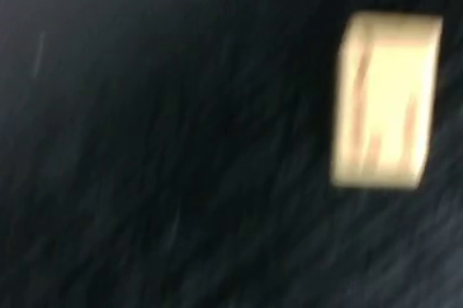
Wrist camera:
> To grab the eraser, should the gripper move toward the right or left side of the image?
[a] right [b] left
a
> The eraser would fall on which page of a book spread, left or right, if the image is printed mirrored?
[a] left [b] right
a
